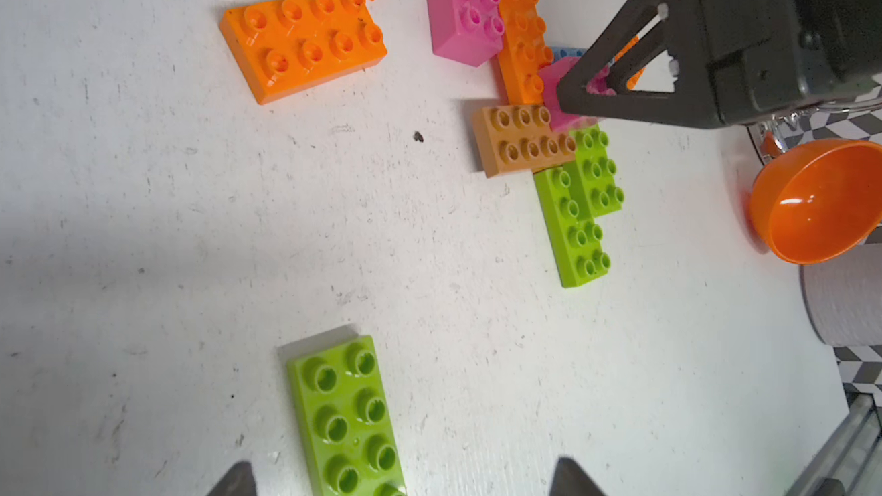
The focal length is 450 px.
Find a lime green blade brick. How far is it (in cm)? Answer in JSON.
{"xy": [345, 424], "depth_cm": 15.4}
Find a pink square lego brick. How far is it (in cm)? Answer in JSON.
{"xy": [466, 22], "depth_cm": 21.8}
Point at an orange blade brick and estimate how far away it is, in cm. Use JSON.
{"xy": [310, 39], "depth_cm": 18.0}
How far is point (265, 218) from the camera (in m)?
0.17
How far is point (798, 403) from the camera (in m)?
0.41
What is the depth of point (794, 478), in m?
0.38
